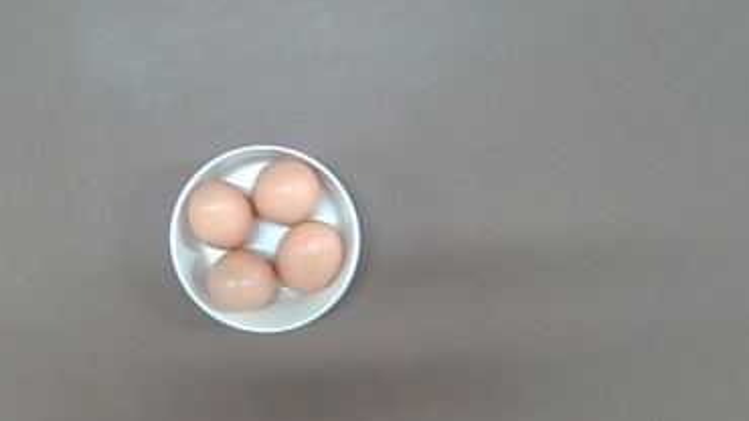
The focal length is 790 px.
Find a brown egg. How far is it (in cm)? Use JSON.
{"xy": [308, 258], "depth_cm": 49.0}
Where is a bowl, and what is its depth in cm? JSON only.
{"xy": [290, 308], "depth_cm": 51.3}
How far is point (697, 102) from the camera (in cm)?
50.6
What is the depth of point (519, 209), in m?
0.525
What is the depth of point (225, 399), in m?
0.565
